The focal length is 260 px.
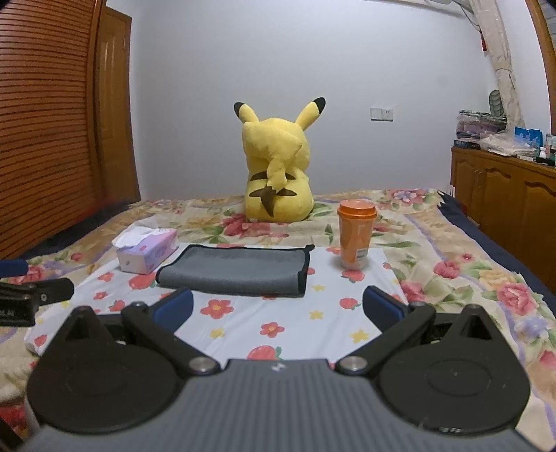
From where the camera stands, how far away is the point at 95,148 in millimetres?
876

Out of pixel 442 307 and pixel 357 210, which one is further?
pixel 357 210

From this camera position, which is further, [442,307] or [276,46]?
[276,46]

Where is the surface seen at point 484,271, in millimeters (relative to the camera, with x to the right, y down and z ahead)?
(493, 102, 469)

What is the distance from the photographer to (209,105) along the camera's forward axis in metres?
1.694

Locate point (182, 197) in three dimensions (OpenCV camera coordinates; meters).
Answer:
(-0.793, -0.250, 1.976)

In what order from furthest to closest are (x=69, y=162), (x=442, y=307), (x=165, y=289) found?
(x=69, y=162), (x=165, y=289), (x=442, y=307)

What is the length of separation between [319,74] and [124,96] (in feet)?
5.068

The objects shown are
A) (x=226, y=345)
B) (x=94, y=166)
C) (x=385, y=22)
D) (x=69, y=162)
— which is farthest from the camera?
(x=385, y=22)

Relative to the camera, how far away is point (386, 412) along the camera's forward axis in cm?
3.8

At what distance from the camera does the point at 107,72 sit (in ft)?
4.427

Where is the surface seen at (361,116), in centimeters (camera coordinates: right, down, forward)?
(56.8, -78.5, 162.0)

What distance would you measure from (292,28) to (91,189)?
1.646 metres

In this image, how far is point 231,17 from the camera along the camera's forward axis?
1.421m

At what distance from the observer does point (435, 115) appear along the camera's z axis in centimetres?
151.4

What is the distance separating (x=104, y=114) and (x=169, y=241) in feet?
5.157

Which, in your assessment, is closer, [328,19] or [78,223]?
[78,223]

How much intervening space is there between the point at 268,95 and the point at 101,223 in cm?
136.6

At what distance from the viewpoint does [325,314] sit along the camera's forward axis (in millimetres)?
391

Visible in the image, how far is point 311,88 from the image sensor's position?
1594mm

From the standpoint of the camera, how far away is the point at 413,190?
40.99 inches

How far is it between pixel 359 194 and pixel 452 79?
1412 mm

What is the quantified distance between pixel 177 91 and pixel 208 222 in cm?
138.3
